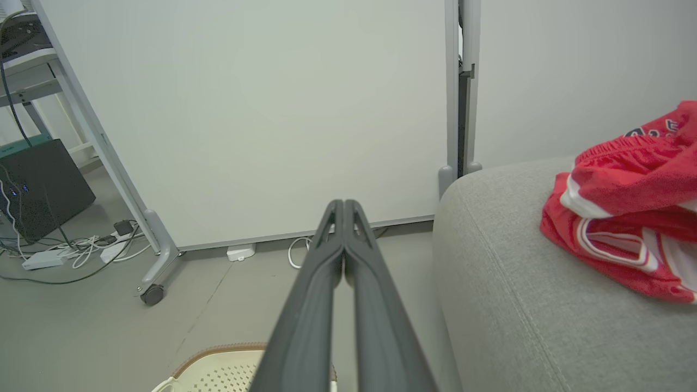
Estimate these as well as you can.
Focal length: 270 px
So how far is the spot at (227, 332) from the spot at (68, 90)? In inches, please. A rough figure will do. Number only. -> 35
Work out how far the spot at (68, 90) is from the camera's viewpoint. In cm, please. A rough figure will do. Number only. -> 80
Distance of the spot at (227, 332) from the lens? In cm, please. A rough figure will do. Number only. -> 68
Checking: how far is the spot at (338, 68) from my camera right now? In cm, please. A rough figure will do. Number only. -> 65
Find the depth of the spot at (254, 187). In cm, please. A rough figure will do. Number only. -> 81
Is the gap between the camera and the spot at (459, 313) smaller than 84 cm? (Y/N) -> Y
